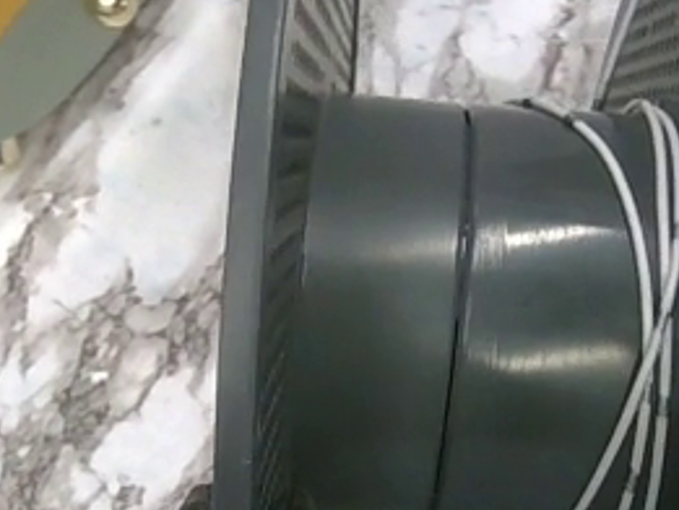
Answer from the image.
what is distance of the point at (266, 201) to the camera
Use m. 0.102
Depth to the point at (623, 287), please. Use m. 0.151
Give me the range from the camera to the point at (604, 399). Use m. 0.151
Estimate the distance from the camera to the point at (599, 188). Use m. 0.159
